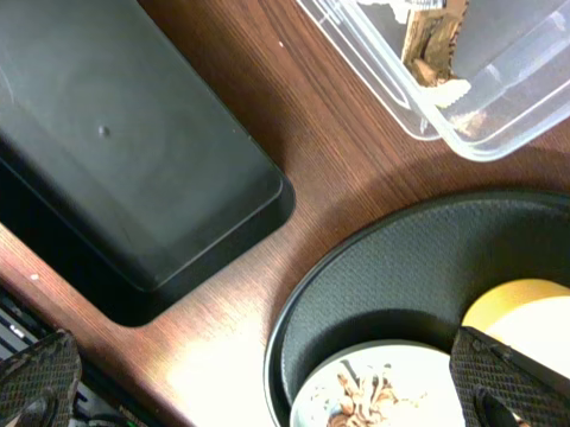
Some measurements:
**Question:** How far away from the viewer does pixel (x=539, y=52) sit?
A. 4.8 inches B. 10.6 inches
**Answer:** B

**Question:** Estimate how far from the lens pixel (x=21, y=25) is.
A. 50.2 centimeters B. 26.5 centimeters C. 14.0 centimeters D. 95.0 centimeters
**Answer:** B

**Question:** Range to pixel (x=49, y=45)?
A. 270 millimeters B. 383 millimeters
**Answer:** A

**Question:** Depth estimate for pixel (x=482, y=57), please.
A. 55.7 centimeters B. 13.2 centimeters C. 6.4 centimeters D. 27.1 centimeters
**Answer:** D

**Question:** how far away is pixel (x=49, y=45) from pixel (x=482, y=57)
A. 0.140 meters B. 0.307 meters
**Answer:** B

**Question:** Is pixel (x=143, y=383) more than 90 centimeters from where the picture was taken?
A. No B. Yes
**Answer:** A

